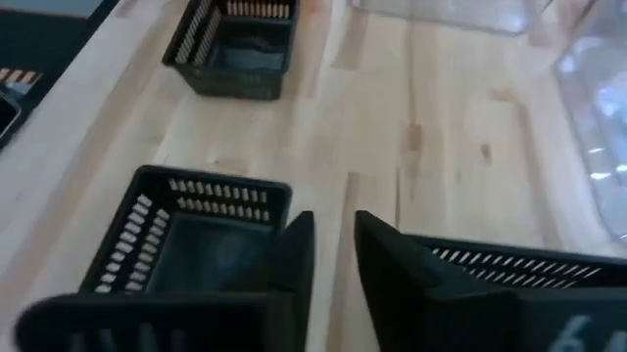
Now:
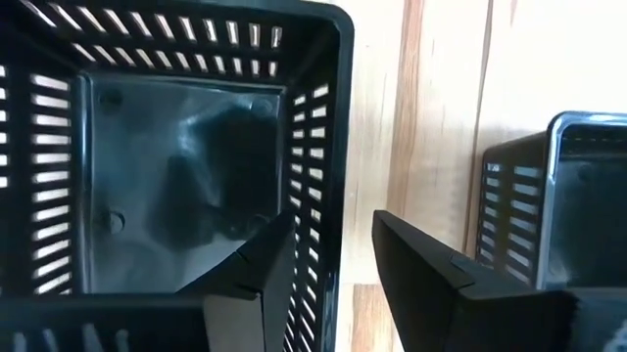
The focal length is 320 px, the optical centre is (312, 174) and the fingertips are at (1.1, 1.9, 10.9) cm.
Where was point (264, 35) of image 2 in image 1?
[258, 196]
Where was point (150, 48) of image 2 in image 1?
[210, 201]
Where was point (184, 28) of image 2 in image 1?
[226, 191]
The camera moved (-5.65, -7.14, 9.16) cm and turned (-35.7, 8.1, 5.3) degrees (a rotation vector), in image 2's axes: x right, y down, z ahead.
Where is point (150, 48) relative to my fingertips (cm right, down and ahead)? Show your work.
Match in image 1: (210, 201)
Lens distortion: small
Without the rotation = (210, 201) rotated by (35.7, -8.1, -5.3) degrees = (128, -8)
Parallax in y = -8 − 48 = -56 px
Pixels from centre = -8 − 174 = -182 px
Depth = (focal length × move down − pixels from centre × move ahead) / parallax = (320 × (-7.14) − (-182) × 9.16) / (-56) = (-2284.8 − (-1667.12)) / (-56) = -617.68 / (-56) = 11.0 cm
Right of the camera = (x − centre x) × depth / focal length = (150 − 312) × 11.0 / 320 = -5.6 cm
Down from the camera = (y − centre y) × depth / focal length = (48 − 174) × 11.0 / 320 = -4.3 cm
Offset = (right, down, depth) − fingertips = (-5.6, -4.3, 11.0) − (1.1, 1.9, 10.9) = (-6.7, -6.2, 0.1) cm
Is that point where the fingertips would close? no
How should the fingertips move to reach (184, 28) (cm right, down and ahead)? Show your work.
Match in image 1: (226, 191)
Lens distortion: small
Without the rotation = (226, 191) rotated by (35.7, -8.1, -5.3) degrees = (144, -23)
Parallax in y = -23 − 28 = -51 px
Pixels from centre = -23 − 174 = -197 px
Depth = (focal length × move down − pixels from centre × move ahead) / parallax = (320 × (-7.14) − (-197) × 9.16) / (-51) = (-2284.8 − (-1804.52)) / (-51) = -480.28 / (-51) = 9.4 cm
Right of the camera = (x − centre x) × depth / focal length = (184 − 312) × 9.4 / 320 = -3.8 cm
Down from the camera = (y − centre y) × depth / focal length = (28 − 174) × 9.4 / 320 = -4.3 cm
Offset = (right, down, depth) − fingertips = (-3.8, -4.3, 9.4) − (1.1, 1.9, 10.9) = (-4.9, -6.2, -1.5) cm
Is that point where the fingertips would close? no
